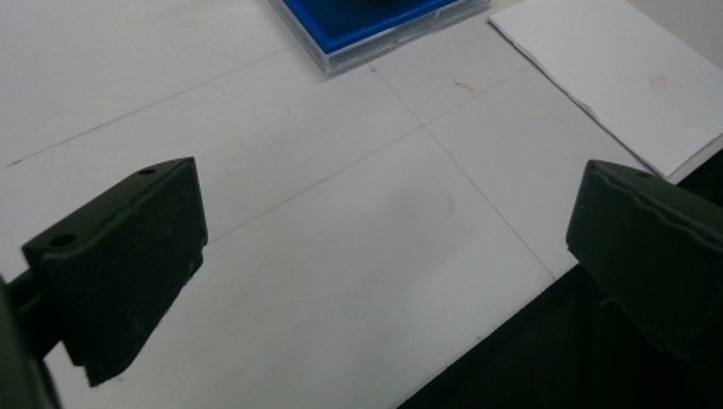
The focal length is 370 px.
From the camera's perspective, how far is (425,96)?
0.728ft

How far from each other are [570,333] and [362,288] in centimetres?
9.8

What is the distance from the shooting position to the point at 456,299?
17.2cm

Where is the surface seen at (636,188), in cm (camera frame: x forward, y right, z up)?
(7.1, 5.3, 0.3)

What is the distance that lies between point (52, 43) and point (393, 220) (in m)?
0.230

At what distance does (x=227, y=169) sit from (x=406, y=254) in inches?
4.02

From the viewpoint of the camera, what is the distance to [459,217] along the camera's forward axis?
7.47 inches

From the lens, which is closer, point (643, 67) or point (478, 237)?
point (478, 237)

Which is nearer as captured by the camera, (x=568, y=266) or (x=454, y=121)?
(x=568, y=266)

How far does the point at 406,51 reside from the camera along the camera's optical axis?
0.237 meters

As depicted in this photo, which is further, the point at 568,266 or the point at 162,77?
the point at 162,77

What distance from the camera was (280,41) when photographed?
234 millimetres

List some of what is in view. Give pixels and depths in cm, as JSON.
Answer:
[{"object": "case", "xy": [367, 21], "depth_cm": 22.6}]

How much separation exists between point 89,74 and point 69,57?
2.0cm

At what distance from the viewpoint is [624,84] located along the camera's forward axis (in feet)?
0.775

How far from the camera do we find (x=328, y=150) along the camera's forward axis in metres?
0.202

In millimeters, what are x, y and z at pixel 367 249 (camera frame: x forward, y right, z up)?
(179, 3, -22)

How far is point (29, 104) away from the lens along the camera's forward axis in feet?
0.661
